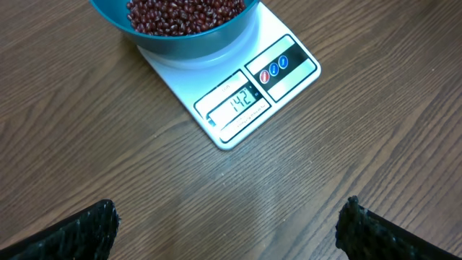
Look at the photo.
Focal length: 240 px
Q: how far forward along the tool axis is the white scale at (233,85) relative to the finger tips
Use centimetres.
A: 18.5 cm
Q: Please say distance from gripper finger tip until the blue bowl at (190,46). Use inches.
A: 6.0 in
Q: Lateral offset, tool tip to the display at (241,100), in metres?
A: 0.011 m to the right
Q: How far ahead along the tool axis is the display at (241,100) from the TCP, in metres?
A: 0.176 m
